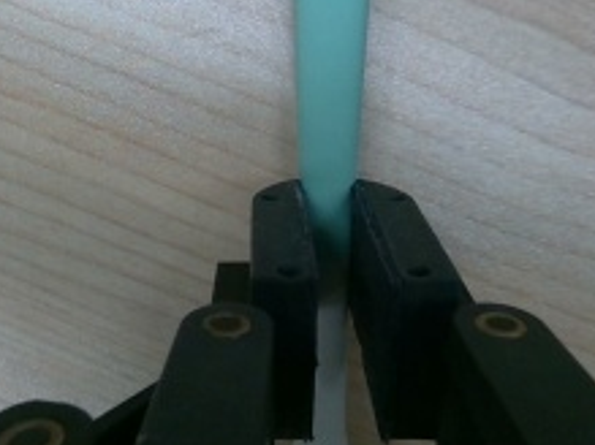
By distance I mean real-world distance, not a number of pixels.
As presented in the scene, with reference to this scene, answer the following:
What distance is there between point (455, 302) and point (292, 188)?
0.106 feet

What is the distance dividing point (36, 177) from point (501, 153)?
9.1cm

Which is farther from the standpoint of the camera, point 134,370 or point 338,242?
point 134,370

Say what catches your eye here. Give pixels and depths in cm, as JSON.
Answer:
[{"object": "green stick", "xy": [332, 31], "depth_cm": 8.3}]

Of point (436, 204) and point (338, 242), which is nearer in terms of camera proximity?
point (338, 242)

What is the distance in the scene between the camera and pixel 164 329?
0.391 feet

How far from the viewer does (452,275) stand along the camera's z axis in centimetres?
7.5

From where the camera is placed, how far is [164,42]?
0.11 m

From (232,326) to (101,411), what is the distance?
0.07 meters

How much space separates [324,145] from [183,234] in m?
0.04

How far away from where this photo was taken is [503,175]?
0.12 metres

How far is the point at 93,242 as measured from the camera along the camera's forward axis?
116 millimetres

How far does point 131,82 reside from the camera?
0.366 ft

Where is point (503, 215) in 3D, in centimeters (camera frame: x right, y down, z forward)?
(4.0, -0.1, 11.6)

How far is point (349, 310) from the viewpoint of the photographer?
9.9 centimetres

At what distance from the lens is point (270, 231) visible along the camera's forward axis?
0.08 m

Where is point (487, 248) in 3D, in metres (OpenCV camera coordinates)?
(0.037, 0.005, 0.117)
